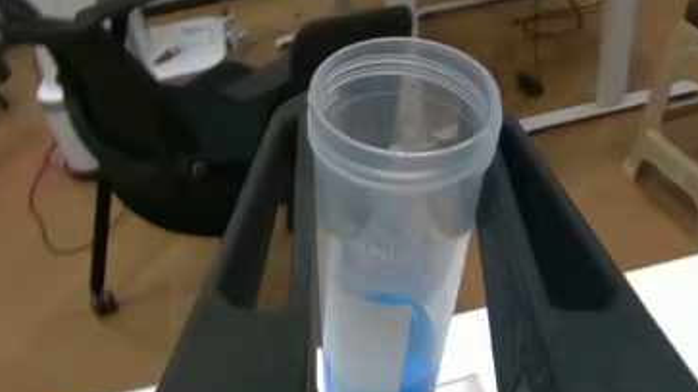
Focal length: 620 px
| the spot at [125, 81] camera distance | 2.7 ft |
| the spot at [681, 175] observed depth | 4.5 ft |
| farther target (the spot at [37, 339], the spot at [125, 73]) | the spot at [37, 339] |
